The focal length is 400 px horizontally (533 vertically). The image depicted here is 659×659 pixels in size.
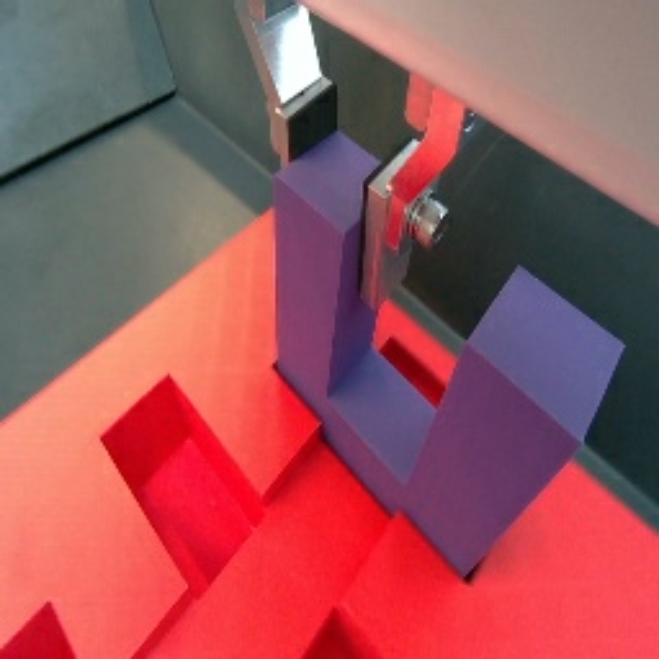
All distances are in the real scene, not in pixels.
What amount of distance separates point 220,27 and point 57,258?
0.620ft

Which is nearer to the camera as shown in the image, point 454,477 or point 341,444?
point 454,477

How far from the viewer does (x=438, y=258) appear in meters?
0.264

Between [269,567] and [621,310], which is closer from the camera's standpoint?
[269,567]

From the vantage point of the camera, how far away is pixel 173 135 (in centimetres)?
36.1

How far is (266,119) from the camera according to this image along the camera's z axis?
32.6 centimetres

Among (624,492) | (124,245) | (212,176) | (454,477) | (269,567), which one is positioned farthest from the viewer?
(212,176)

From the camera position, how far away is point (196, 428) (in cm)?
18.7

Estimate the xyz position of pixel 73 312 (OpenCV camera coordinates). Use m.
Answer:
(-0.162, -0.008, 0.259)

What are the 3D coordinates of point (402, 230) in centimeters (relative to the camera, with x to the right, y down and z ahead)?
(2.3, -2.1, 11.4)

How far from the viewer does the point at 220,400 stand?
17.4cm

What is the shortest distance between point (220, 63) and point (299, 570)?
31.7 centimetres

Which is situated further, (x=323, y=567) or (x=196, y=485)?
(x=196, y=485)

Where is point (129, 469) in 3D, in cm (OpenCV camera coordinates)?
(-9.0, 4.9, 18.6)

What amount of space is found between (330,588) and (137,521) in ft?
0.243

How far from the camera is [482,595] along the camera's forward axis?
0.463 feet

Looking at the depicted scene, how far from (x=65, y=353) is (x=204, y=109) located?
21.5cm

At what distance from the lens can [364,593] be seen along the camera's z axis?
13.9cm

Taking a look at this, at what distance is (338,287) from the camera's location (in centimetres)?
12.9

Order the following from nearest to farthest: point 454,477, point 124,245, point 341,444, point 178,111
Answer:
point 454,477
point 341,444
point 124,245
point 178,111

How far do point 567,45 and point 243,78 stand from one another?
317mm

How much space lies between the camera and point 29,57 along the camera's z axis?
0.328 meters

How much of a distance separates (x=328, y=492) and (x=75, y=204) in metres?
0.271
